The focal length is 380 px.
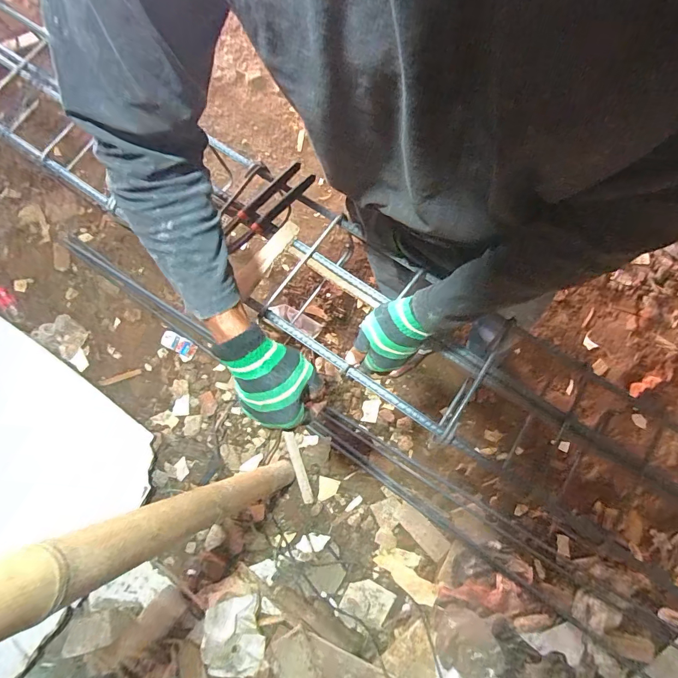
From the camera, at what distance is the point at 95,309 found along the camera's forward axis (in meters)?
1.465

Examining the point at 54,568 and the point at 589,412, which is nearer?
the point at 54,568

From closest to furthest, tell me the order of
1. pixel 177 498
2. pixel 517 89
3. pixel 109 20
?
pixel 517 89
pixel 109 20
pixel 177 498

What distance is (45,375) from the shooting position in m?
1.739

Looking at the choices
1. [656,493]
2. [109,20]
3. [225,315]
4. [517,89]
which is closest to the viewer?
[517,89]

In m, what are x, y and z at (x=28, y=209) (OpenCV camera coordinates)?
(-1.183, -0.502, 1.575)

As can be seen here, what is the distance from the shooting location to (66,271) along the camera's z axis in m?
1.481

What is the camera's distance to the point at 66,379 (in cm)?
181.8

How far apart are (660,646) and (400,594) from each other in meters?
0.793

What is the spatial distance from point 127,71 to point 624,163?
1.201 ft

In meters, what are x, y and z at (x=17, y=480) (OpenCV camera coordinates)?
(-1.181, 0.525, 1.550)

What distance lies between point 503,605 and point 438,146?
4.328 feet

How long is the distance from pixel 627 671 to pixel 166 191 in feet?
5.442

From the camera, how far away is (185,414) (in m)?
1.369

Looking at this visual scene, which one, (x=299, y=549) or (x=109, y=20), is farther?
(x=299, y=549)

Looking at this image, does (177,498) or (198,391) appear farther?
(198,391)

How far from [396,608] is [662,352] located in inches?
48.16

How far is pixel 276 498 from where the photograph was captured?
127.0 cm

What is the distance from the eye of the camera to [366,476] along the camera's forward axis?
125.6 centimetres

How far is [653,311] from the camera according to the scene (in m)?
1.216

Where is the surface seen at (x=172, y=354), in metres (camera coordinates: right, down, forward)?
(-0.580, 0.055, 1.413)

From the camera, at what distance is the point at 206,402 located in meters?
1.345

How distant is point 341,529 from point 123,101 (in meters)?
1.244
